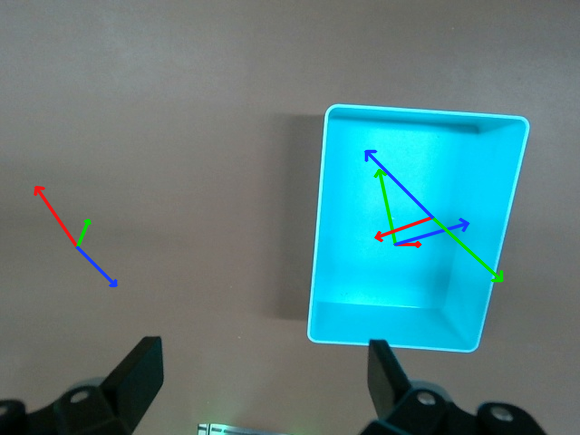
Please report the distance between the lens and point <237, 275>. 57.9 centimetres.
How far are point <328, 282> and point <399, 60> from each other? 34.9 centimetres.
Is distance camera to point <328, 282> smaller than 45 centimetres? No.
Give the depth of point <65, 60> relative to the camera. 50.0 centimetres.
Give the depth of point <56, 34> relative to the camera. 49.2 centimetres.
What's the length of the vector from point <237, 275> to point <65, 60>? 40.7 centimetres.
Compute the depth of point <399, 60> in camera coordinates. 48.7 centimetres.
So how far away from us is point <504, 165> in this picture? 43.2 centimetres.
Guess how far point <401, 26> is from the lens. 47.6 centimetres.
